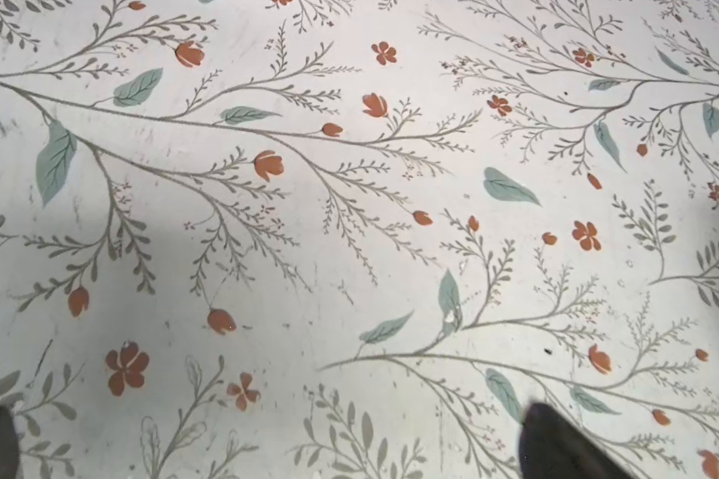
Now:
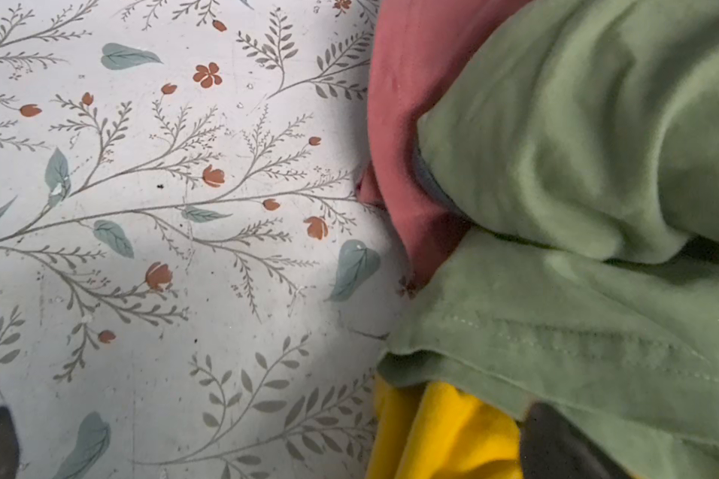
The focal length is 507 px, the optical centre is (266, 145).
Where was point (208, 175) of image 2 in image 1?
[594, 356]
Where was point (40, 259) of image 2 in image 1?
[438, 392]
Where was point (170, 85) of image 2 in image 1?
[550, 234]
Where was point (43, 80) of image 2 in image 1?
[432, 188]
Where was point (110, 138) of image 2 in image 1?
[496, 276]
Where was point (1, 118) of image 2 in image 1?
[396, 217]
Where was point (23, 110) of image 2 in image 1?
[416, 215]
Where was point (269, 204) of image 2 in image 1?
[659, 417]
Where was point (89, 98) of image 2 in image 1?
[474, 223]
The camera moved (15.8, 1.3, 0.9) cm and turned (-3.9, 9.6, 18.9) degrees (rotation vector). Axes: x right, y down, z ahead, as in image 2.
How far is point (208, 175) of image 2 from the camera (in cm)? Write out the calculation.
Match in image 1: (594, 356)
Lens distortion: small, but non-square pixels can throw off triangulation
Estimated depth ≈ 25.1 cm
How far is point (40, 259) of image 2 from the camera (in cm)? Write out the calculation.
Match in image 1: (438, 392)
Lens distortion: small, but non-square pixels can throw off triangulation
Estimated depth ≈ 21.8 cm
